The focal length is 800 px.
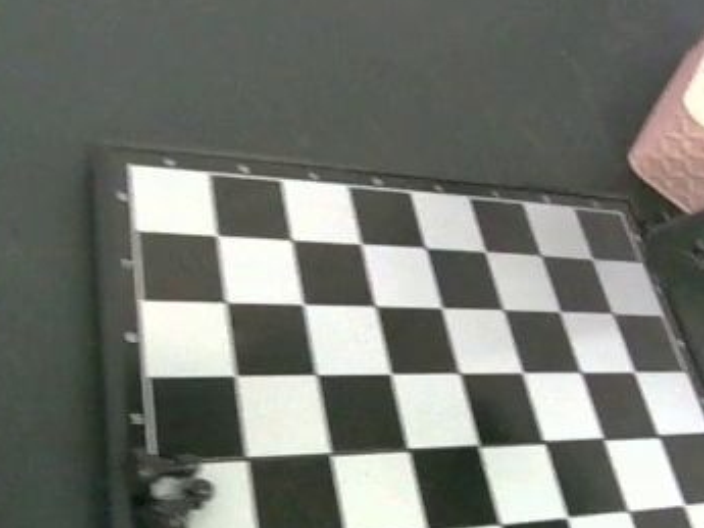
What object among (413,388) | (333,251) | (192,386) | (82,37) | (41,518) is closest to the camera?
(41,518)

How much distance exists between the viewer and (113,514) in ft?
0.817

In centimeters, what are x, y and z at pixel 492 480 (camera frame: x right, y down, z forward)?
(5.5, 8.4, 30.3)

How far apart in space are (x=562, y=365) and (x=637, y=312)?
0.063 m

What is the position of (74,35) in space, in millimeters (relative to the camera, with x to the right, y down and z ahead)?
(-127, -104, 379)

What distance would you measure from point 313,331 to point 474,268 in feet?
0.295

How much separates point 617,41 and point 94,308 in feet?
1.348

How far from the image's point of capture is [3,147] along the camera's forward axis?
33.1 cm

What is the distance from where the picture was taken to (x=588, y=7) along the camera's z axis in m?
0.568

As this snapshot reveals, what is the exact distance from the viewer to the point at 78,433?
0.899 ft

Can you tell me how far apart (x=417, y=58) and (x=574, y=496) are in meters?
0.262

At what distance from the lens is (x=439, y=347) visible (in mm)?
332

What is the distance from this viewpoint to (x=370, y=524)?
27.5 cm

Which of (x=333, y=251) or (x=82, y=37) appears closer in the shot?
(x=333, y=251)

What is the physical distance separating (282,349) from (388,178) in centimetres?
11.1

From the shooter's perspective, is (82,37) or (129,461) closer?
(129,461)

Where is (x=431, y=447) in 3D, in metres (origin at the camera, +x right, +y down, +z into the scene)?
(0.031, 0.071, 0.302)

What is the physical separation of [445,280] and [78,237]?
0.505 feet

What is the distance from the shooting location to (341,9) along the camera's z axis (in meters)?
0.463

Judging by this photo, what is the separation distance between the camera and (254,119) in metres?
0.390

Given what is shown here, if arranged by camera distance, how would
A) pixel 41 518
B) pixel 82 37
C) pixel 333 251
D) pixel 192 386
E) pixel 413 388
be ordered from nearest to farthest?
pixel 41 518, pixel 192 386, pixel 413 388, pixel 333 251, pixel 82 37

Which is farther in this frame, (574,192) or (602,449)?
(574,192)

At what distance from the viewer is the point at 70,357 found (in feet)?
0.947
